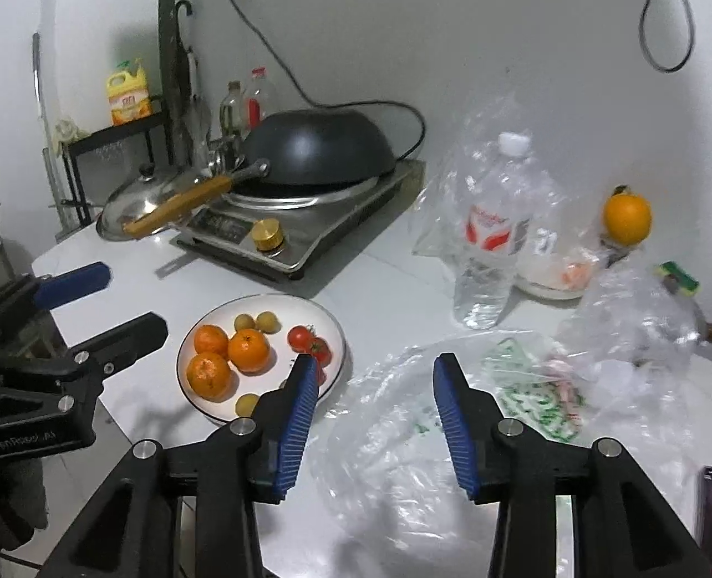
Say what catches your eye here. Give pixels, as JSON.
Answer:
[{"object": "crumpled clear plastic bag", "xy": [407, 463]}]

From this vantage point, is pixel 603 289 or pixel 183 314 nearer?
pixel 603 289

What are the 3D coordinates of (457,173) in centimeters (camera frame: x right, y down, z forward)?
(13.5, -15.4, 42.4)

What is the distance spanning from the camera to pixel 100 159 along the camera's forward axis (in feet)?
2.922

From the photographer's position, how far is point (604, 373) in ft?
0.796

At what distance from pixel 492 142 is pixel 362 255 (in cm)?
26.0

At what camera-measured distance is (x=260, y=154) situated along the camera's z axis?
0.520 m

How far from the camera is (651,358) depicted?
9.04 inches

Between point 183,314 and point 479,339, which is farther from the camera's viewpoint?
point 183,314

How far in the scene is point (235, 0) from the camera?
0.670 meters

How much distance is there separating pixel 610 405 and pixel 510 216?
0.211 metres

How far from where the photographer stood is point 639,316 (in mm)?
237

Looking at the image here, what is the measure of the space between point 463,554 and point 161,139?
52.09 inches

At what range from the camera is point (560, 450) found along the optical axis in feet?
0.220

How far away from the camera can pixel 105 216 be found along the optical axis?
2.030 ft

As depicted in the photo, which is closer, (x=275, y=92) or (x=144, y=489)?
(x=144, y=489)

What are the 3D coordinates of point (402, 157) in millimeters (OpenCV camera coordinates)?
(100, -284, 696)

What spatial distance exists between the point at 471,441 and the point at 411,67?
0.711 m
